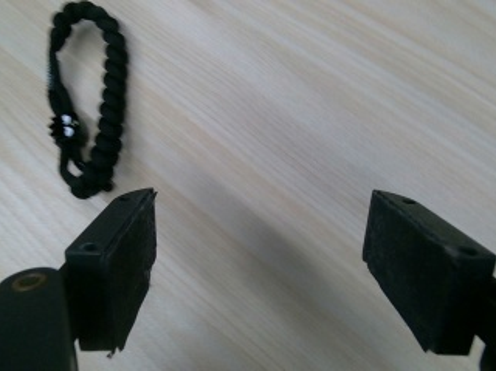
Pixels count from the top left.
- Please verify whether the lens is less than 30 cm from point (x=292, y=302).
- Yes.
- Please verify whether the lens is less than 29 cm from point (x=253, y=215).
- Yes.
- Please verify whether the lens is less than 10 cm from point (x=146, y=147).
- No.
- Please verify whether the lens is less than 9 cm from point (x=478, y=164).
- No.
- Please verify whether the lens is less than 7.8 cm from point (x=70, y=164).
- No.
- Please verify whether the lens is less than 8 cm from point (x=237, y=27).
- No.
